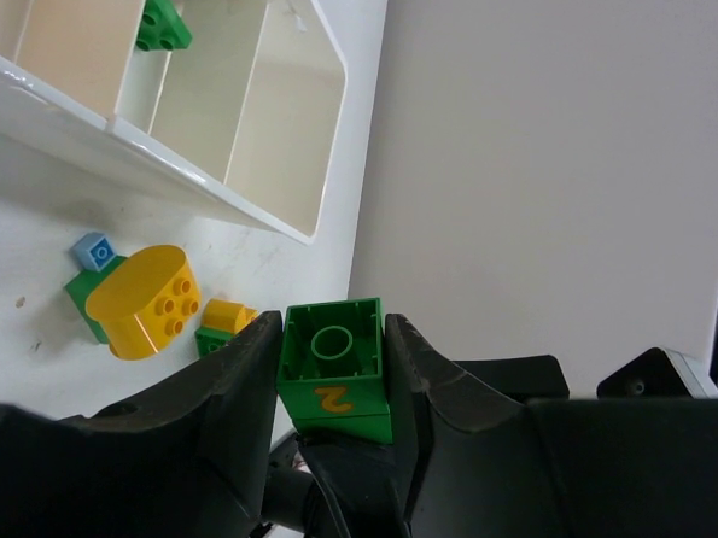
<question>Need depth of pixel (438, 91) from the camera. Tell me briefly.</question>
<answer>The estimated depth of pixel (438, 91) from the camera is 76.4 centimeters.</answer>
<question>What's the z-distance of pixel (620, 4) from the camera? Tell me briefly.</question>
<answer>Along the camera's viewing axis, pixel (620, 4) is 68.9 centimeters out.</answer>
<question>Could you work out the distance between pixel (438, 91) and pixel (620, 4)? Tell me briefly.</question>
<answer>From pixel (438, 91) to pixel (620, 4) it is 28.6 centimeters.</answer>
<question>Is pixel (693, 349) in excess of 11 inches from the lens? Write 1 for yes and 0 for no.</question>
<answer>1</answer>
